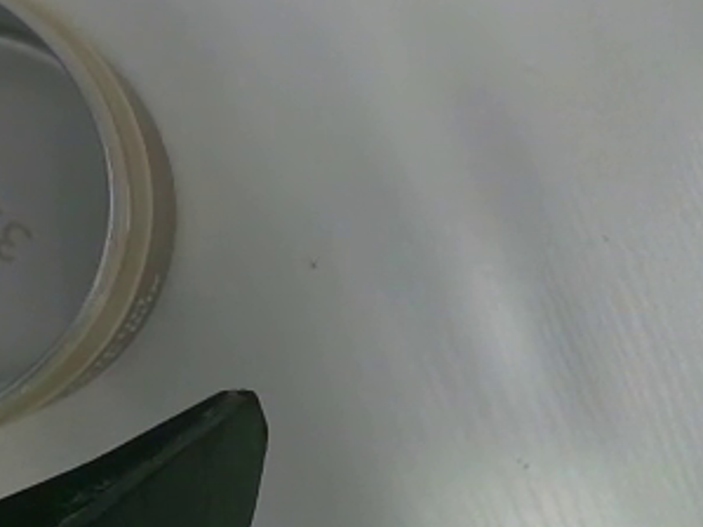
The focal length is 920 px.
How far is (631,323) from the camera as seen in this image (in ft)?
0.877

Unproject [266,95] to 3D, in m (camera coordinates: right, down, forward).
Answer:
(-0.023, -0.049, 0.276)

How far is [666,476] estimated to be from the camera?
265mm

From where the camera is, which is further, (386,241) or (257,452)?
(386,241)

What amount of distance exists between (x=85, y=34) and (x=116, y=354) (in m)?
0.092

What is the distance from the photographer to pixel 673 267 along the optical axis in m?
0.267

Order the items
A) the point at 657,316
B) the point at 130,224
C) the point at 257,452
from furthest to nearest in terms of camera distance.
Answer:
the point at 657,316, the point at 130,224, the point at 257,452

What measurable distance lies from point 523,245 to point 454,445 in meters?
0.063

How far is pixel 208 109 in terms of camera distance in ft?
0.909

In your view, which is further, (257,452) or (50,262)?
(50,262)

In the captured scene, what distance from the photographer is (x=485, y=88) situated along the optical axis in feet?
0.892

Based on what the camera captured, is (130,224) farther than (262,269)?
No

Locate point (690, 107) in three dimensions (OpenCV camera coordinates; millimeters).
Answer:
(102, -48, 268)

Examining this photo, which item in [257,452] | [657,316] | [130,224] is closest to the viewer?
[257,452]

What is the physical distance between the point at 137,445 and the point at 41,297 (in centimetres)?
15.8

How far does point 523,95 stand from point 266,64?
75mm

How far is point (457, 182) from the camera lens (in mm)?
272

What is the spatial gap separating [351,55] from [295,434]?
0.112 meters

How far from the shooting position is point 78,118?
0.892 ft

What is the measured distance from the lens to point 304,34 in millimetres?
276

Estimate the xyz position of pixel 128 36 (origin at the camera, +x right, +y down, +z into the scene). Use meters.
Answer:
(-0.062, -0.065, 0.279)

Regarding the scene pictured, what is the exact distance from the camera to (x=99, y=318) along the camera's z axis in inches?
9.13

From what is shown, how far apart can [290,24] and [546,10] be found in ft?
0.248
